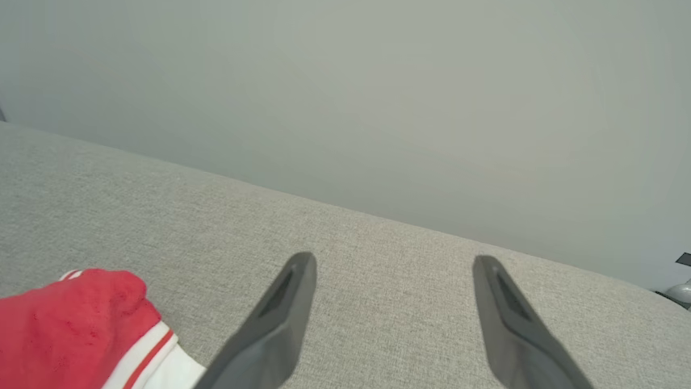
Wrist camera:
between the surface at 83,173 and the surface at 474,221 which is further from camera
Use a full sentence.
Of the surface at 83,173 and the surface at 474,221, the camera is farther from the surface at 474,221.
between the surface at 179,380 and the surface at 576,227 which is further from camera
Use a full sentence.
Of the surface at 179,380 and the surface at 576,227, the camera is farther from the surface at 576,227.
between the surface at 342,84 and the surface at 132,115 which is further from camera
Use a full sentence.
Of the surface at 342,84 and the surface at 132,115, the camera is farther from the surface at 132,115.
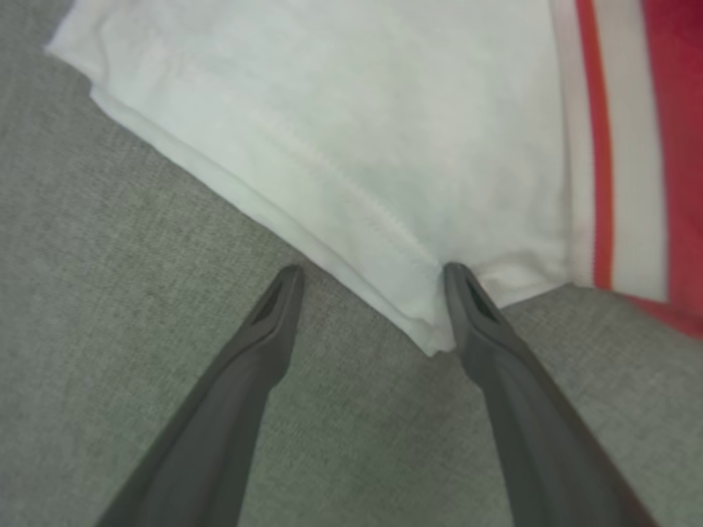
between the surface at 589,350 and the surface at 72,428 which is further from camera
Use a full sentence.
Of the surface at 589,350 and the surface at 72,428, the camera is farther from the surface at 72,428.
